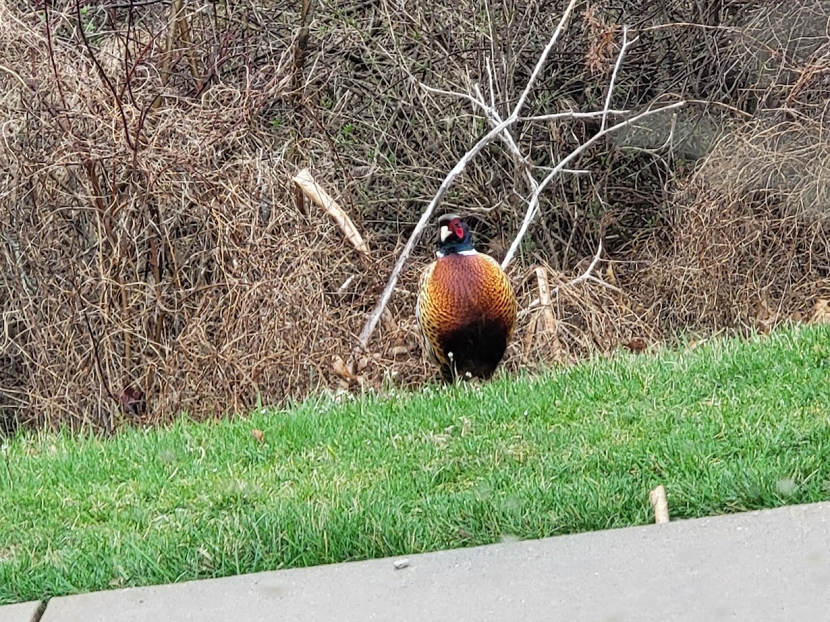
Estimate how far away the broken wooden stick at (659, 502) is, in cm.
360.0
